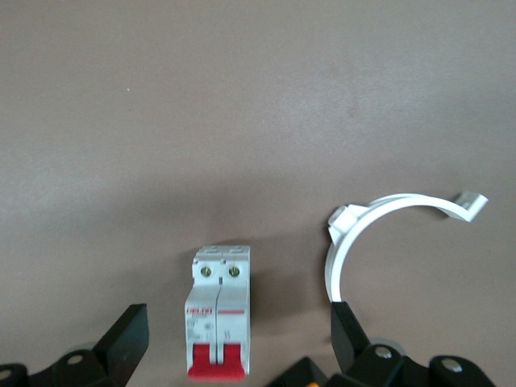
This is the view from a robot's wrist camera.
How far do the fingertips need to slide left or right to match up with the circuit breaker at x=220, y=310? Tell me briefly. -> 1.1 cm left, more or less.
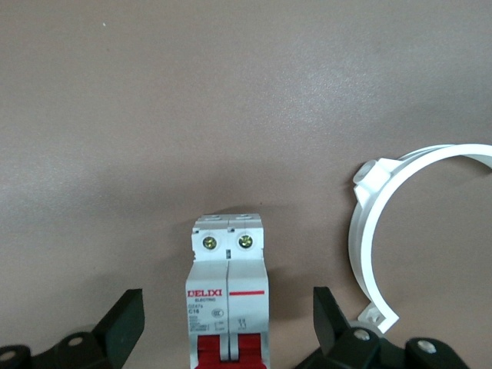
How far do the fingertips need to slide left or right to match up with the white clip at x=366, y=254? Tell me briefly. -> 8.0 cm right, more or less.
